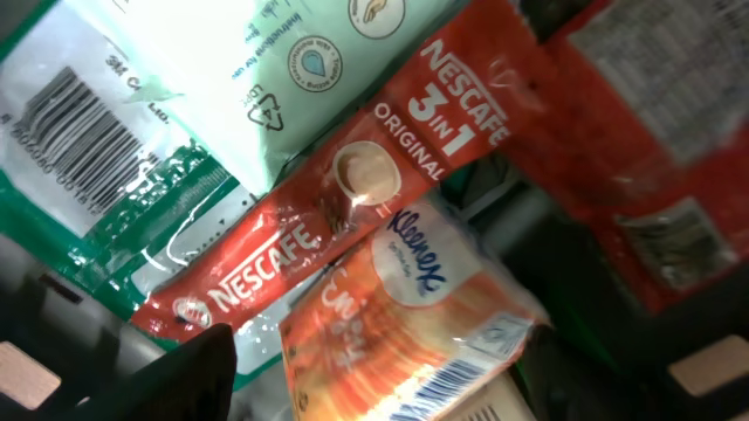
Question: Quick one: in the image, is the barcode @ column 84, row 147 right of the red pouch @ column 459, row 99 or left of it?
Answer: left

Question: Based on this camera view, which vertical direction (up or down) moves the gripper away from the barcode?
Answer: down

